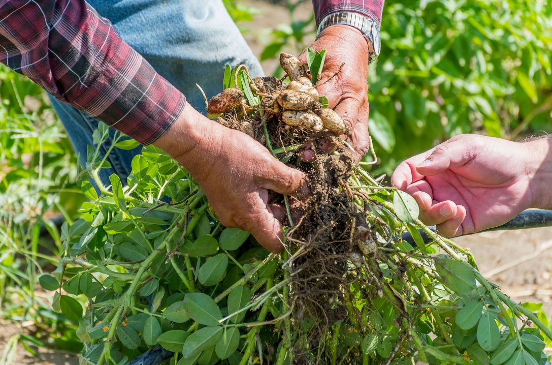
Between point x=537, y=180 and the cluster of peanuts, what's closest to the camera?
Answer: the cluster of peanuts
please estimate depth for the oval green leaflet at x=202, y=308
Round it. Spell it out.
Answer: seventy-nine centimetres
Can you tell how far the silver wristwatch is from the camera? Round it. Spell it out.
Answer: one hundred three centimetres
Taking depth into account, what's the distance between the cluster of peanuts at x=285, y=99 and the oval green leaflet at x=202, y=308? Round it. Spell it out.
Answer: twenty-three centimetres
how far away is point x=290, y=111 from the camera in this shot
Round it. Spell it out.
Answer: eighty-three centimetres
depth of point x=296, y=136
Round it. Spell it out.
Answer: eighty-five centimetres
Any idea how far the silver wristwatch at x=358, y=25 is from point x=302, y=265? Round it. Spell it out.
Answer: thirty-eight centimetres
